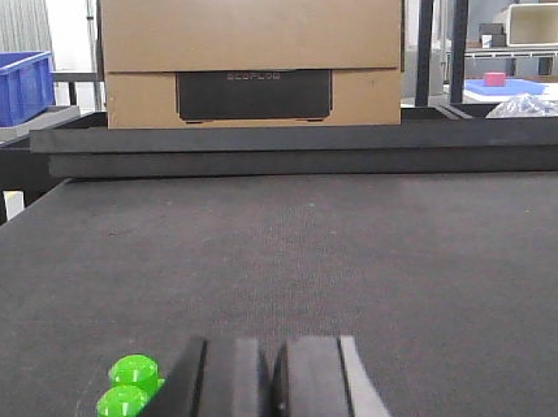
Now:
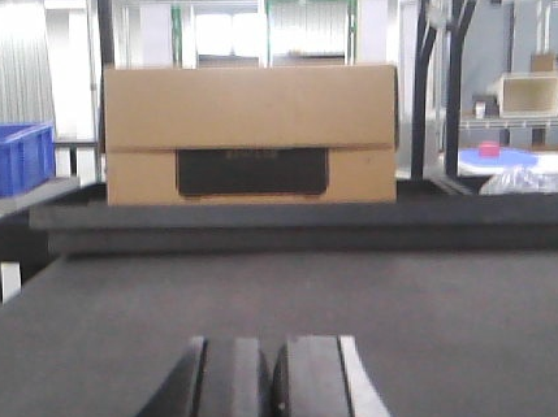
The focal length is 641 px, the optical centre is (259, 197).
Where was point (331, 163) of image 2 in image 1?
[334, 84]
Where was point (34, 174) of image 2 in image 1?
[33, 103]
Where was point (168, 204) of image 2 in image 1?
[169, 128]
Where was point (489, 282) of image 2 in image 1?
[493, 201]
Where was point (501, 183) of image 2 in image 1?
[507, 110]
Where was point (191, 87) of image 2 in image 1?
[190, 6]
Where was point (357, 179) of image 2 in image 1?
[361, 102]
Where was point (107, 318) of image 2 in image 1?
[111, 237]
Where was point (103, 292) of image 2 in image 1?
[106, 213]
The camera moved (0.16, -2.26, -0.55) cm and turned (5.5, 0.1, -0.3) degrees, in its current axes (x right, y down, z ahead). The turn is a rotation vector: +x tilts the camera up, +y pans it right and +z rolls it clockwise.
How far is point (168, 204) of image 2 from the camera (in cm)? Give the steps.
Same point in image 1: (169, 128)
Lens distortion: small
With the camera's turn undone = (169, 128) rotated by (-5.5, -0.1, 0.3) degrees = (169, 189)
Parallax in y = 189 - 204 = -15 px
Pixels from centre = 189 - 197 = -8 px
Depth = (focal length × move down - pixels from centre × move ahead) / parallax = (641 × (-2.26) - (-8) × (-0.55)) / (-15) = (-1448.66 - 4.4) / (-15) = -1453.06 / (-15) = 96.9 cm
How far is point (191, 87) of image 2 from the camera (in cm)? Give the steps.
Same point in image 1: (190, 6)
Lens distortion: small
With the camera's turn undone = (190, 6) rotated by (-5.5, -0.1, 0.3) degrees = (191, 71)
Parallax in y = 71 - 87 = -16 px
Pixels from centre = 71 - 197 = -126 px
Depth = (focal length × move down - pixels from centre × move ahead) / parallax = (641 × (-2.26) - (-126) × (-0.55)) / (-16) = (-1448.66 - 69.3) / (-16) = -1517.96 / (-16) = 94.9 cm
